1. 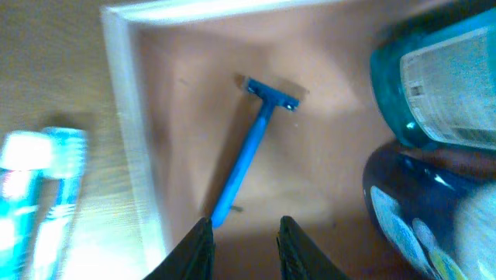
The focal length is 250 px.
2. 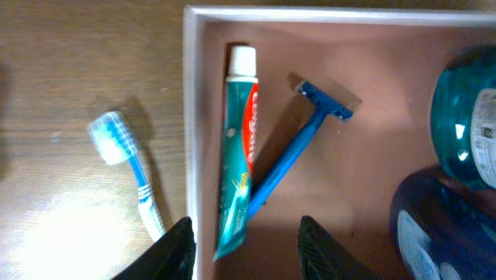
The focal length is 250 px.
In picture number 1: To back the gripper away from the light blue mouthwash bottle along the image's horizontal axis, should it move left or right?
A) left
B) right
A
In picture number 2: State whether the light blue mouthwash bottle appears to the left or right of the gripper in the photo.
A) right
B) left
A
